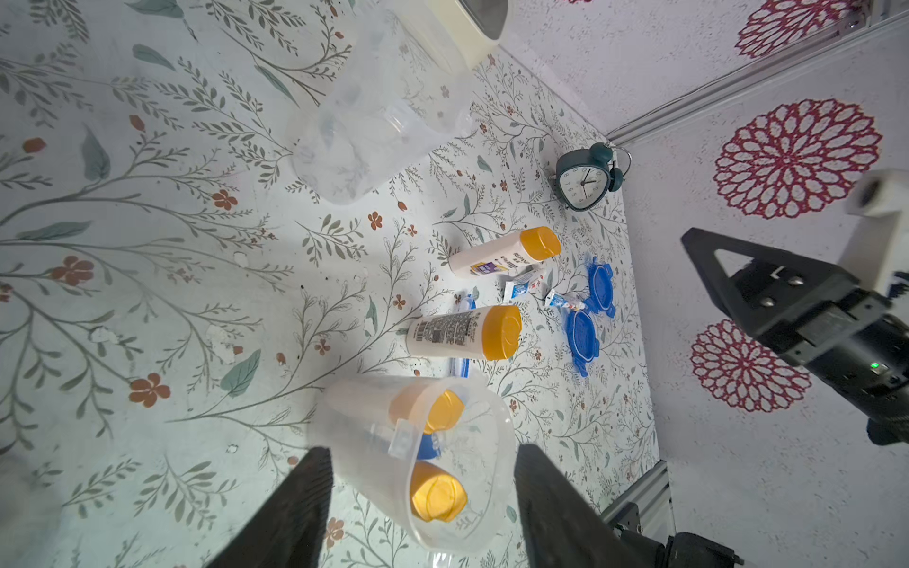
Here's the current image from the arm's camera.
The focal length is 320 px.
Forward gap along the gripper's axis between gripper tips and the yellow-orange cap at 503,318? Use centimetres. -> 13.2
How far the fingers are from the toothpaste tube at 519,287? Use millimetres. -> 340
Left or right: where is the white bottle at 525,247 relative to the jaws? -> right
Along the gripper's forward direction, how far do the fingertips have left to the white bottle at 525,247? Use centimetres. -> 20.3
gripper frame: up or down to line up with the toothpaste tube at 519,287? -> down
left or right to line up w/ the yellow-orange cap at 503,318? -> right
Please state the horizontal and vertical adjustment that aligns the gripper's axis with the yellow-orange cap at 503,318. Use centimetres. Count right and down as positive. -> (5.1, 3.9)
